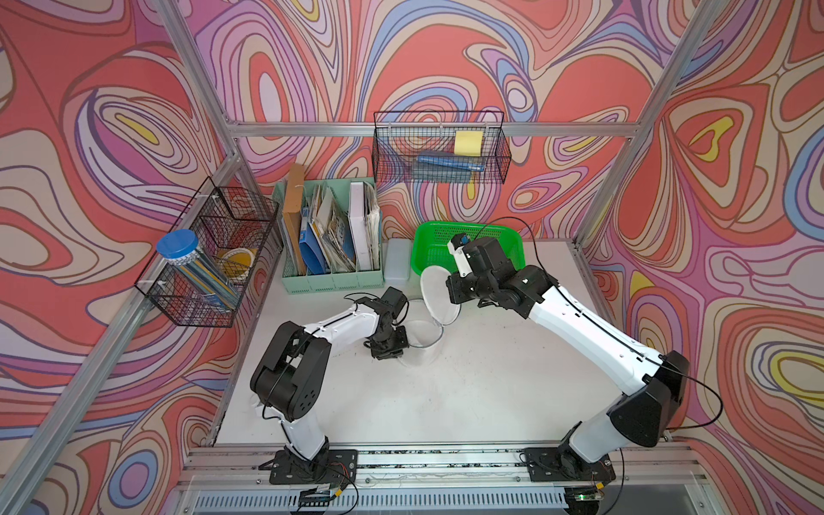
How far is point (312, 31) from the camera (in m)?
0.754
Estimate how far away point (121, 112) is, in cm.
60.0
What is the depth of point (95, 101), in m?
0.552
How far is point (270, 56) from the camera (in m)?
0.787
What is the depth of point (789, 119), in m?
0.559
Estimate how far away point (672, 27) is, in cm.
74.4
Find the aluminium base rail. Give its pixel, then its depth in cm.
(451, 478), 74.1 cm
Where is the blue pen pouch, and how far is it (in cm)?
(454, 163), 90.4 cm
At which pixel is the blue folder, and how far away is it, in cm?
(315, 260), 97.3 cm
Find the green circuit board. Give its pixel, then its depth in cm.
(319, 496), 72.7 cm
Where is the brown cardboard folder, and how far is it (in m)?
(293, 183), 0.908 m
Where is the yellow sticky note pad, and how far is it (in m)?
(466, 143), 0.906 m
